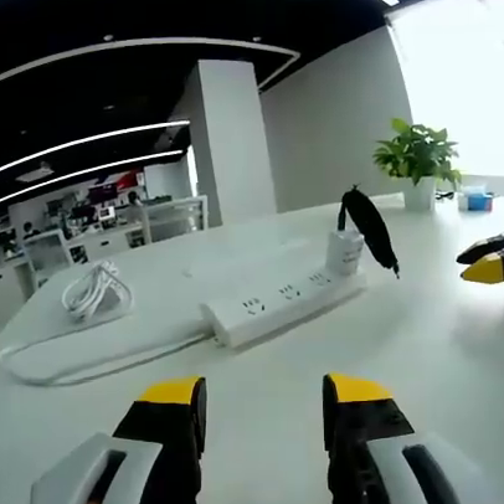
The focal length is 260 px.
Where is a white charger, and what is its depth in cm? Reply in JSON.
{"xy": [345, 251], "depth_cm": 29.6}
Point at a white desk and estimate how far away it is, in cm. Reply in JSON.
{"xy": [445, 354], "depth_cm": 17.2}
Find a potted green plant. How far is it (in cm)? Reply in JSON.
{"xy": [418, 155], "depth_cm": 77.1}
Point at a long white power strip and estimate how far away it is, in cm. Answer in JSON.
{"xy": [271, 303], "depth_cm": 26.9}
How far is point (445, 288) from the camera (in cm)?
27.8
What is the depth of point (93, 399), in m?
0.18
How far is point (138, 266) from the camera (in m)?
0.66
